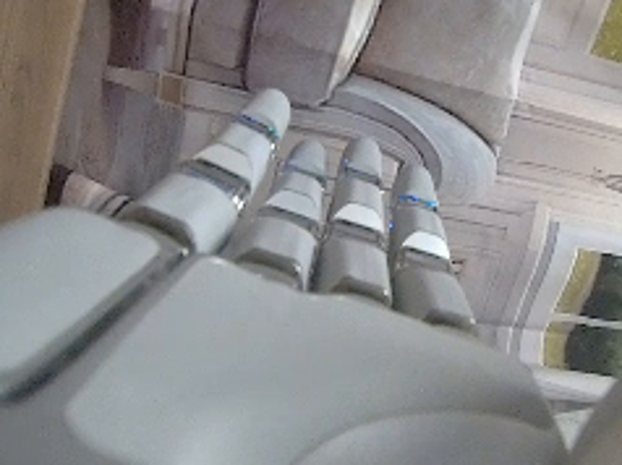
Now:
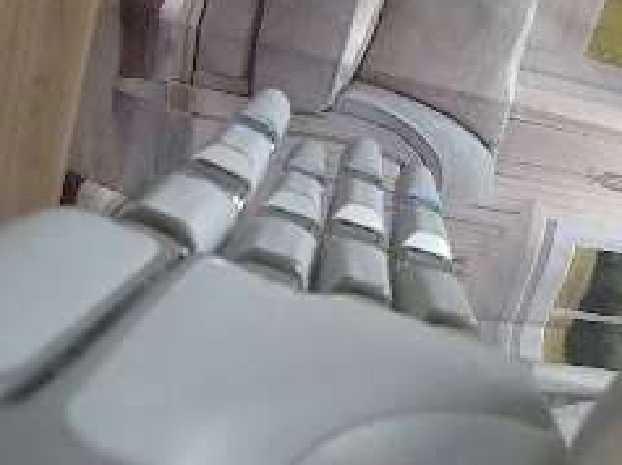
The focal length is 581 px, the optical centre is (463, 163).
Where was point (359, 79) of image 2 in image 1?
[357, 73]
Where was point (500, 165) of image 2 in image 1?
[502, 165]
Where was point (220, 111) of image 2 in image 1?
[213, 103]
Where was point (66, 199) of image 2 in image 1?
[53, 193]
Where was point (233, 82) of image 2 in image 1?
[227, 73]
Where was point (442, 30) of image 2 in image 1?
[444, 23]
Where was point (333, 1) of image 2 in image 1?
out of view
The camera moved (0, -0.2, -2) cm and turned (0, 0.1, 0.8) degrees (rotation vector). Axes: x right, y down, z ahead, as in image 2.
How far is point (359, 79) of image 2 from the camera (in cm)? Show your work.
Match in image 1: (357, 73)
Lens distortion: small, but non-square pixels can throw off triangulation
Depth ≈ 59.9 cm
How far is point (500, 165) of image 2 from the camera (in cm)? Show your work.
Match in image 1: (502, 165)
Lens distortion: small
Without the rotation = (502, 165) rotated by (0, -0.1, -0.8) degrees = (501, 164)
Disparity in x = 501 - 500 = 1 px, too small to triangulate
Depth ≈ 65.0 cm
